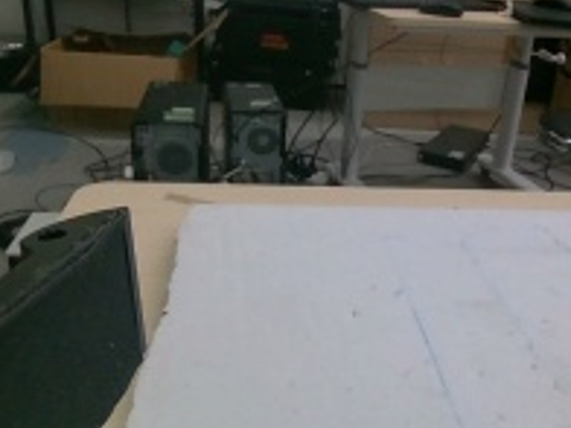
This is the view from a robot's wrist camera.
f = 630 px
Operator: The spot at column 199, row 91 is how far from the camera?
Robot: Around 183.9 centimetres
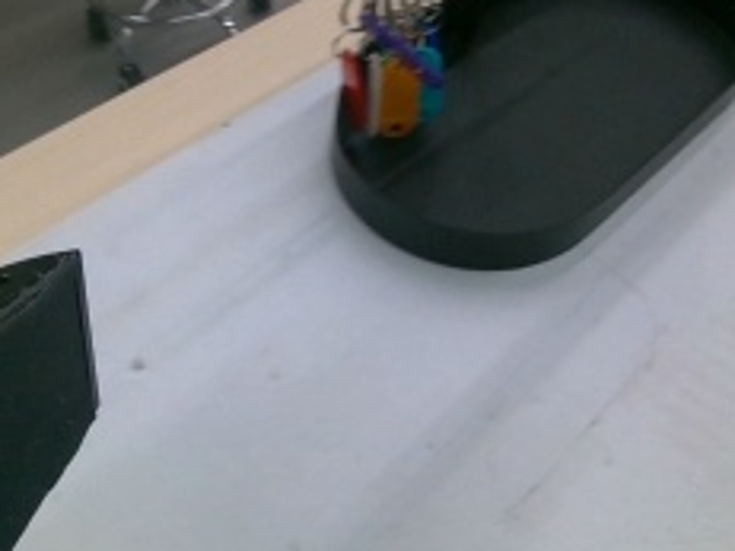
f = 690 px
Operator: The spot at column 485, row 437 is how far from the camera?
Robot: Around 28.5 centimetres
